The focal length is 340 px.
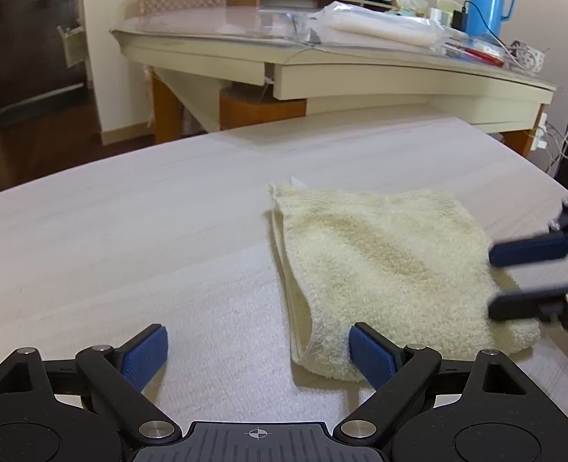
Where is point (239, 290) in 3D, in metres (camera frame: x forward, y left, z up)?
(0.185, 0.024, -0.033)

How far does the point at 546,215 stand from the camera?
276 millimetres

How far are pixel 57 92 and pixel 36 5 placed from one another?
2.845 feet

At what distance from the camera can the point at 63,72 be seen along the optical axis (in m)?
2.285

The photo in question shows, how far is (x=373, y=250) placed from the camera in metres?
0.194

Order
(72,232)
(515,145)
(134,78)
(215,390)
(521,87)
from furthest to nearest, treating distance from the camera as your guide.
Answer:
(134,78), (515,145), (521,87), (72,232), (215,390)

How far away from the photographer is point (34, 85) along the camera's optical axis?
7.255ft

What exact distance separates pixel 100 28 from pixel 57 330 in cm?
169.2

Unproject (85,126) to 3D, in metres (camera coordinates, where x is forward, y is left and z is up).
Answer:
(1.850, 1.246, 0.680)

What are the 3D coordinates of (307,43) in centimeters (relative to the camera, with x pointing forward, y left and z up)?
(32.4, -2.8, 19.8)

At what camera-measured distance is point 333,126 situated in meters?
0.374

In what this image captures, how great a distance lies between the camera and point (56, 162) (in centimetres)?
149.4

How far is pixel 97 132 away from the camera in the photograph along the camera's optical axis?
5.776 feet

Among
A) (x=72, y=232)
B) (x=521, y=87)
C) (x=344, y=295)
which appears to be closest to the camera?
(x=344, y=295)

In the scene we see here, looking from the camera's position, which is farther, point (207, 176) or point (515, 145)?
point (515, 145)

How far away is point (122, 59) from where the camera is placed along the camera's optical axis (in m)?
1.415

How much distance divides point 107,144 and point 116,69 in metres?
0.428

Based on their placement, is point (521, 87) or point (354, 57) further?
point (521, 87)

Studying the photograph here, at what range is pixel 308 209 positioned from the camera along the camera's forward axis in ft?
0.711

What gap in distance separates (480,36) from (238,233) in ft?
3.262

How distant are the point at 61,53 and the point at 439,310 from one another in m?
3.209

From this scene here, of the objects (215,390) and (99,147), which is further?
(99,147)

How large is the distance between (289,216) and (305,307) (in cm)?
6.7
